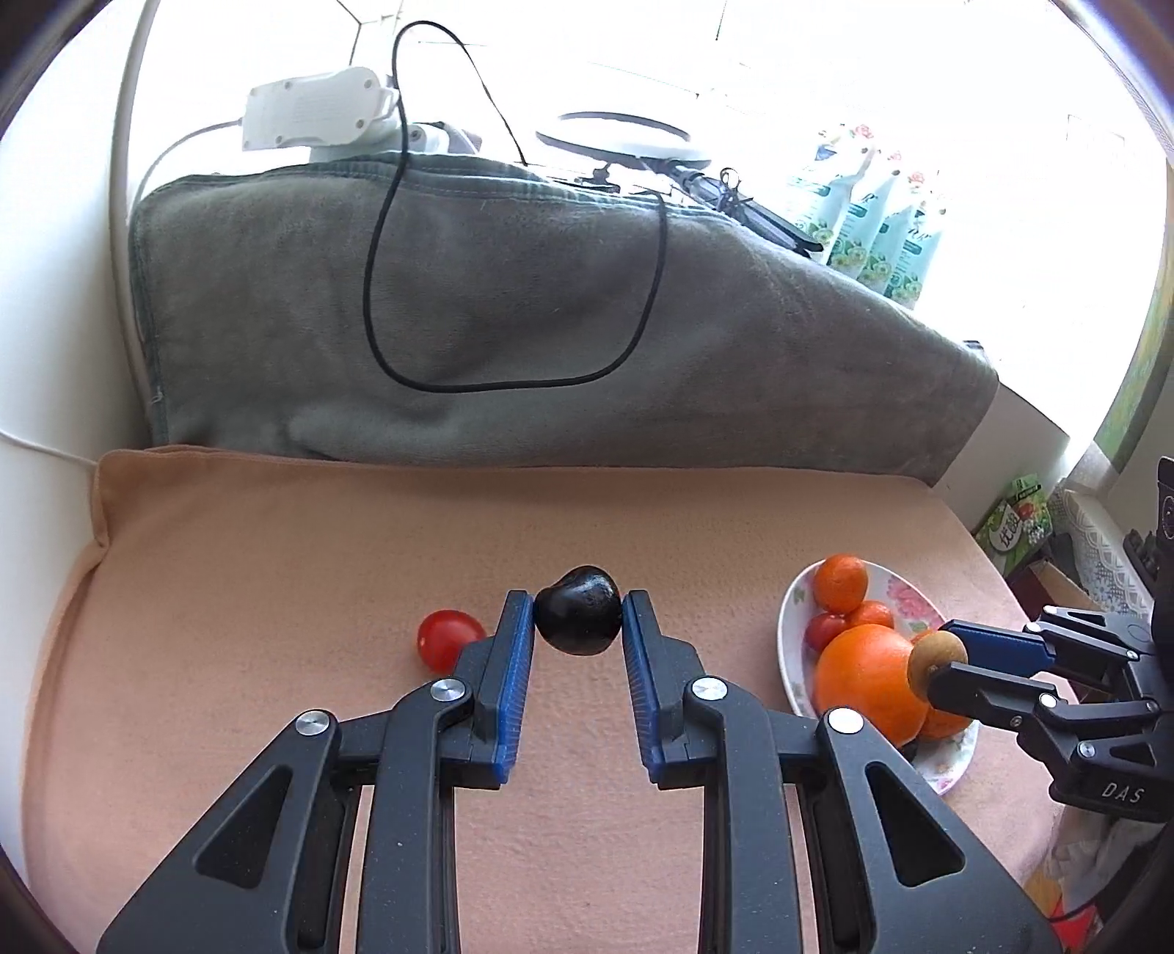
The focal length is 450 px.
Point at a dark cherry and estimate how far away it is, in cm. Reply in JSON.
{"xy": [577, 614], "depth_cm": 11.7}
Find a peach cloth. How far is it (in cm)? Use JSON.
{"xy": [242, 594], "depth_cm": 19.3}
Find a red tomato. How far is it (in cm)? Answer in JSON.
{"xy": [446, 630], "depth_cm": 19.2}
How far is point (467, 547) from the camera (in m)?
0.260
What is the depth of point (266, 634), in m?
0.183
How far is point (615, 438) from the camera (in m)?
0.291
